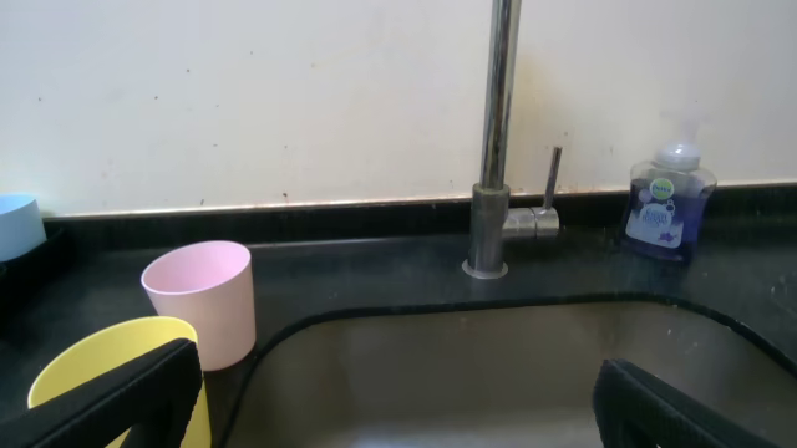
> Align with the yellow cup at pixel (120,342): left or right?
left
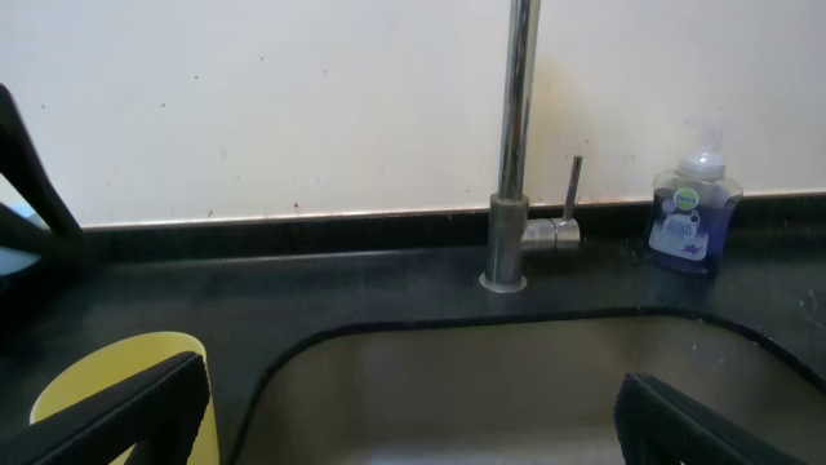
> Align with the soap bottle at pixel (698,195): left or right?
right
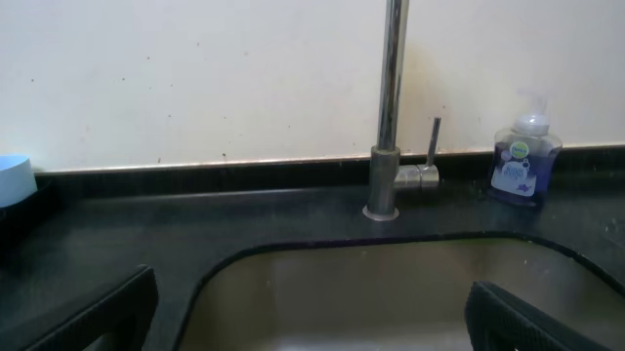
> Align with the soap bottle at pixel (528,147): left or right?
right
